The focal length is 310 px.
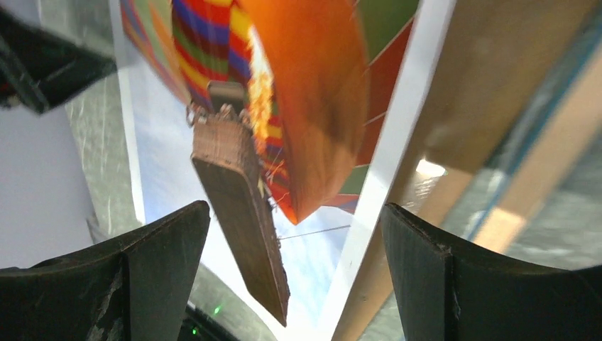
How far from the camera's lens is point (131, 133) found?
34.8 cm

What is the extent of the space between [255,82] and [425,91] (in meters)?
0.117

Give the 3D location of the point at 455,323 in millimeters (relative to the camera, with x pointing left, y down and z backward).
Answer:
(-37, 38, -75)

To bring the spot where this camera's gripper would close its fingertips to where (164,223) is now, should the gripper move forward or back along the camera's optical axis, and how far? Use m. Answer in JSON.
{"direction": "back", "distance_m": 0.041}

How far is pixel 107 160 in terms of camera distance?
415 mm

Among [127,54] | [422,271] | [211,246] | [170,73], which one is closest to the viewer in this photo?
[422,271]

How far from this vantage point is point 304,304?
0.957 ft

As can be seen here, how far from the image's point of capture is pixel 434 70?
15.8 cm

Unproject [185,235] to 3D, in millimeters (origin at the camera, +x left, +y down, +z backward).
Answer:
(48, 26, -121)

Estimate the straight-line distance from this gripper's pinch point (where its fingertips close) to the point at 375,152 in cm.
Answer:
7.0

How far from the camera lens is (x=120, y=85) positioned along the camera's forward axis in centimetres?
32.1

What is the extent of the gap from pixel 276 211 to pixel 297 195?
32 millimetres

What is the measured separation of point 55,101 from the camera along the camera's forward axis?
25.7 cm

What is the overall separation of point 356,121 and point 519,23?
9.0 centimetres

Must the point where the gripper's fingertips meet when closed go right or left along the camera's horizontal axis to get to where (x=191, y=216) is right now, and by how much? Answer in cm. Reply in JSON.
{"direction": "left", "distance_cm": 4.2}

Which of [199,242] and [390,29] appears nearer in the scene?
[199,242]

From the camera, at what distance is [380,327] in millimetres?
253

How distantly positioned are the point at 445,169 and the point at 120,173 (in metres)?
0.404

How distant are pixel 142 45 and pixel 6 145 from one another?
0.959ft

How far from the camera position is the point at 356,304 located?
0.846ft

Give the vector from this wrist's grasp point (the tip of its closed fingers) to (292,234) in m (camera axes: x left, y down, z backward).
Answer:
(0.007, 0.037, -0.114)

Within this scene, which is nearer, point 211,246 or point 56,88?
point 56,88

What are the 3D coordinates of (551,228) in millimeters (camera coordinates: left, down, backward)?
(-127, 31, -157)

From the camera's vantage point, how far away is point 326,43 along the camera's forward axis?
180 mm

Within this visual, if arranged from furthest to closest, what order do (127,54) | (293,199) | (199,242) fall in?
(127,54) → (293,199) → (199,242)

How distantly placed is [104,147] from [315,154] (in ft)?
1.098

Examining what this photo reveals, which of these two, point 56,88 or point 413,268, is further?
point 56,88
